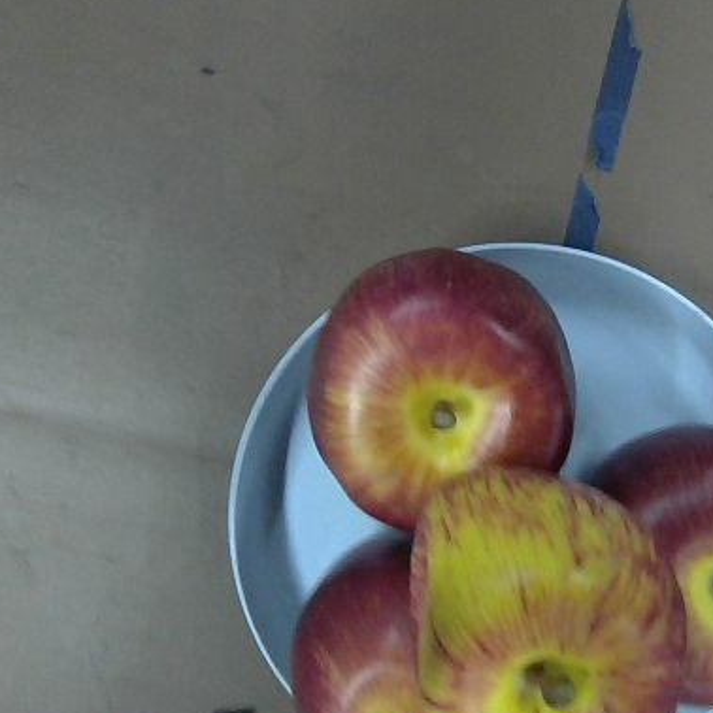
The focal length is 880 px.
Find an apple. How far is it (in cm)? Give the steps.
Location: (442, 376)
Edges: (313, 429), (559, 328)
Span in the image = √((559 - 313)² + (429 - 328)²) = 266 px
True span ≈ 7.0 cm
Distance = focal length × true span / span in the image = 880 × 7.0 / 266 = 23.2 cm
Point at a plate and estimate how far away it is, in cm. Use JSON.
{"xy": [655, 363], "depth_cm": 28.7}
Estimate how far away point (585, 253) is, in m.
0.265
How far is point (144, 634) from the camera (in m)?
0.309
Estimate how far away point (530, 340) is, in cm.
22.4
